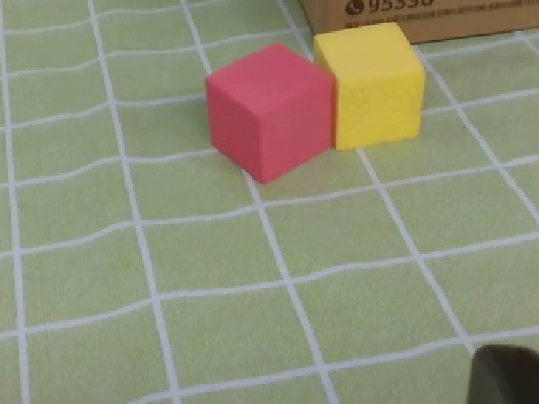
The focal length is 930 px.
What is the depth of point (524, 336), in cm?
31.3
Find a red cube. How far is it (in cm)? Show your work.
Pixel: (271, 101)
Edges: (212, 141), (334, 81)
Size in pixels = √((334 − 212)² + (141 − 81)²) = 136 px
Physical size ≈ 5.8 cm
Distance from the camera = focal length × physical size / size in pixels = 930 × 5.8 / 136 = 39.7 cm
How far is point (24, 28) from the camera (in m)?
0.493
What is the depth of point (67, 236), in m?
0.368
